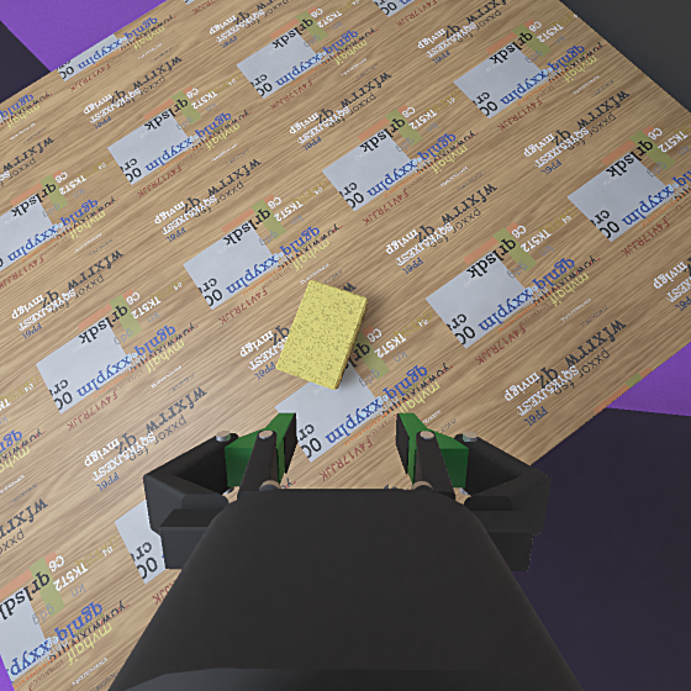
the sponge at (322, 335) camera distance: 9.7 inches.
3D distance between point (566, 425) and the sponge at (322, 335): 10.3 inches.
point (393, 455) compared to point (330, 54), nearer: Point (393, 455).
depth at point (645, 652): 11.7 inches.
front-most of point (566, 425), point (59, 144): Point (566, 425).
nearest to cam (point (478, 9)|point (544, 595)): Point (478, 9).
